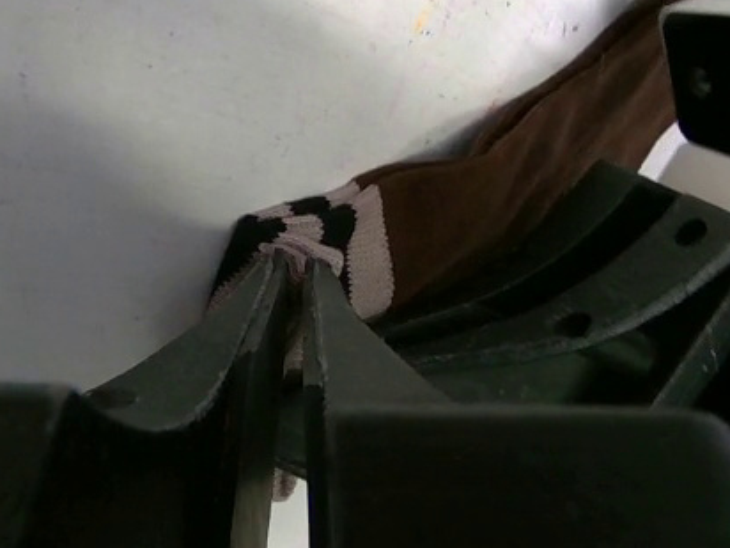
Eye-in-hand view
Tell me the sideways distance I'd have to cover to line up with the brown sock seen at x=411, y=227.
3.0 centimeters right
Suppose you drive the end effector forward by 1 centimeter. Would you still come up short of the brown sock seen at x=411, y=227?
Yes
